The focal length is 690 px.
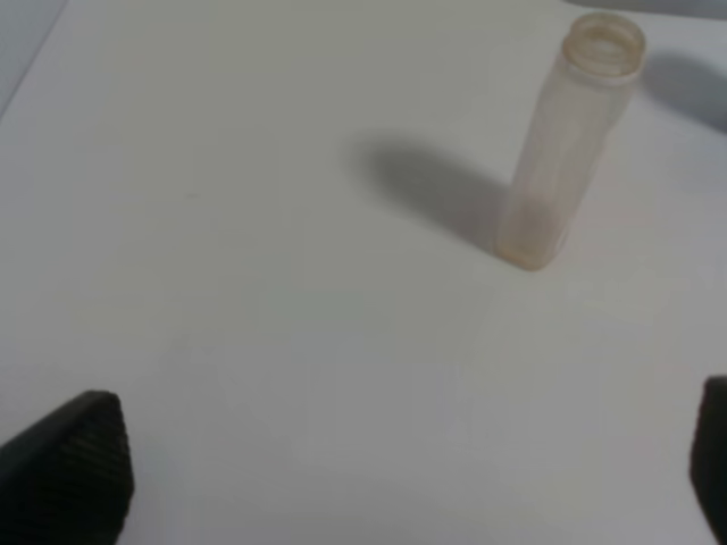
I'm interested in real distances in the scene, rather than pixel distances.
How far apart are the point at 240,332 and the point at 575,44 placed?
22.6cm

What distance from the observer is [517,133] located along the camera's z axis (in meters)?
0.490

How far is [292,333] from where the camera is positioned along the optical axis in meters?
0.388

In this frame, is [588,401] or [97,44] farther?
[97,44]

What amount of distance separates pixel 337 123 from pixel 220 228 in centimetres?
12.1

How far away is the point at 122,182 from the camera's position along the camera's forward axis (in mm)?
452

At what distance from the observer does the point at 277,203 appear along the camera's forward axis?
1.462 feet

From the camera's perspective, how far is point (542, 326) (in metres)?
0.398

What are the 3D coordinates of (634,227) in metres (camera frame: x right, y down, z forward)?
(0.174, -0.026, 0.444)

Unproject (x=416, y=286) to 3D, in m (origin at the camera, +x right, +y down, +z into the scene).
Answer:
(0.032, 0.011, 0.411)

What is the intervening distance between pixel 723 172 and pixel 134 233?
15.38 inches

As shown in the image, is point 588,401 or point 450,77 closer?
point 588,401

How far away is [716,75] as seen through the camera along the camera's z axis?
1.755 feet

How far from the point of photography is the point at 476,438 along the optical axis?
0.354 m

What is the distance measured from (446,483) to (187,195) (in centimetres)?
24.2

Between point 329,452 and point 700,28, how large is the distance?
0.466 m

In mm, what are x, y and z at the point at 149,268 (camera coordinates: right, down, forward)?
(-126, 0, 412)

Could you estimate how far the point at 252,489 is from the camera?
0.331m

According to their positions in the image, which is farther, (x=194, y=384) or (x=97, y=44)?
(x=97, y=44)

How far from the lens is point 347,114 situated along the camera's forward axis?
0.497 meters

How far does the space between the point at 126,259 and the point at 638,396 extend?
30.1 cm
